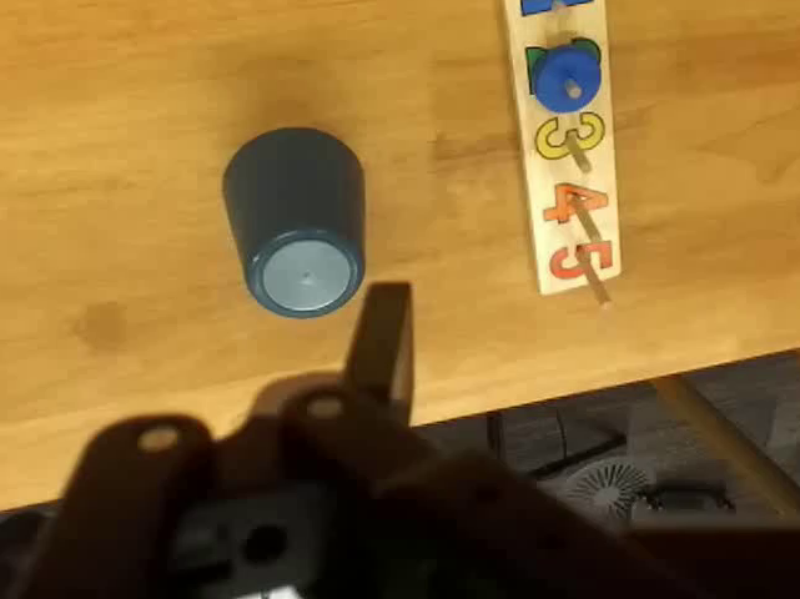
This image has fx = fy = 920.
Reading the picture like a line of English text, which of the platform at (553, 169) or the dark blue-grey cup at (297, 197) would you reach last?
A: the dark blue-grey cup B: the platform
B: the platform
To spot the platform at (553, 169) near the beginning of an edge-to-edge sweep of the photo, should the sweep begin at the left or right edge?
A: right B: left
A: right
